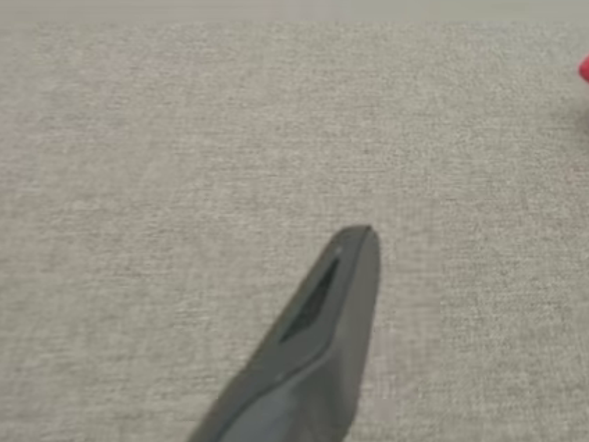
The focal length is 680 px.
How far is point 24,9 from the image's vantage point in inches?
14.27

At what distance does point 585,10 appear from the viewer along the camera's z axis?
1.113 feet

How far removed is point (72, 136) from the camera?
0.266 meters

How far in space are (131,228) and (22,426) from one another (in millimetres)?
64

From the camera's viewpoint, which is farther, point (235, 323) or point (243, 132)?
point (243, 132)

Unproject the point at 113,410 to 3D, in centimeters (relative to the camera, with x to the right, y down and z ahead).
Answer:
(-4.0, 4.4, 18.1)

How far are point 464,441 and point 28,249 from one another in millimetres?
135

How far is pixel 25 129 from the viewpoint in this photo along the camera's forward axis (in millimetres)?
271

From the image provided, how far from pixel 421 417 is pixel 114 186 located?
0.127 metres

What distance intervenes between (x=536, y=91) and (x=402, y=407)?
157 millimetres

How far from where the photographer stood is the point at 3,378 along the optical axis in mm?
192

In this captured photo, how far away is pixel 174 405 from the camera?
0.587 ft

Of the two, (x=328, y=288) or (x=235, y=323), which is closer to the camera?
(x=328, y=288)

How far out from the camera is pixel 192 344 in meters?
0.191

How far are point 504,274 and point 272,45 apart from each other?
16.7 cm

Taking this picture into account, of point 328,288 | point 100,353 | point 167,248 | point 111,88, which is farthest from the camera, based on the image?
point 111,88

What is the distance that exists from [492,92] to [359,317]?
19.9cm

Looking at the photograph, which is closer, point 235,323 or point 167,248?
point 235,323

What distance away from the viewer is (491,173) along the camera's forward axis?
0.228m

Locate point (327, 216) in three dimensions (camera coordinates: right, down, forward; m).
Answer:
(0.010, -0.001, 0.220)

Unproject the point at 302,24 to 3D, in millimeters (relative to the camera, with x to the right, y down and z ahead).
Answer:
(4, -92, 332)

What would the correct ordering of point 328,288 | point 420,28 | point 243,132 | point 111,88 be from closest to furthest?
point 328,288
point 243,132
point 111,88
point 420,28

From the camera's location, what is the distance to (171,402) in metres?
0.180
